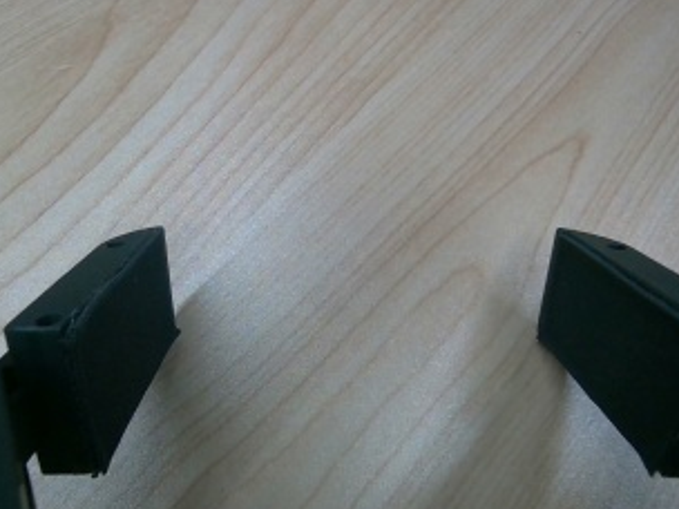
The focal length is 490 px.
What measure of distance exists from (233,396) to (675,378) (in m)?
0.073

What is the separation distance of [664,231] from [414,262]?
0.060 m

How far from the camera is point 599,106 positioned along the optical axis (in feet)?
0.436

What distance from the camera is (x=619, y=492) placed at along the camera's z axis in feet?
0.299

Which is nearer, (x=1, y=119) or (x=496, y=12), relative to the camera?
(x=1, y=119)

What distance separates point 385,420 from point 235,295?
0.041m

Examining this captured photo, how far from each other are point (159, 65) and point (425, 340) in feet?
0.339

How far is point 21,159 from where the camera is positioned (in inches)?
4.63

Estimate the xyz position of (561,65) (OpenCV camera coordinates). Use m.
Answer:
(0.063, -0.053, 0.139)

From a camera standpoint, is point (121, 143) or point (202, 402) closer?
point (202, 402)

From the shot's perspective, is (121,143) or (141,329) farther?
(121,143)

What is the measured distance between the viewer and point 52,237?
10.9 cm

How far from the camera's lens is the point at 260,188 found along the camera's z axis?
11.7 centimetres

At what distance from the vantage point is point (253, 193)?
0.116 metres

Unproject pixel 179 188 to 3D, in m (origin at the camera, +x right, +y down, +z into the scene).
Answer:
(-0.039, -0.016, 0.116)

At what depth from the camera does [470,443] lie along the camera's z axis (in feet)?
0.308

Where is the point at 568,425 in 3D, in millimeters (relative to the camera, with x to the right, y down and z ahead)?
(44, 33, 96)

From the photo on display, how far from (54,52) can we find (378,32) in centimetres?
9.4

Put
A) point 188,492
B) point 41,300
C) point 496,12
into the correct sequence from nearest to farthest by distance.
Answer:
point 41,300, point 188,492, point 496,12

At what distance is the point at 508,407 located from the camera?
97 mm

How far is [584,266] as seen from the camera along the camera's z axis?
0.083 metres

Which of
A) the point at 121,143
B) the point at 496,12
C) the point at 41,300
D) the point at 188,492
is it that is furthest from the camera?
the point at 496,12

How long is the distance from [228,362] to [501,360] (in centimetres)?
5.6
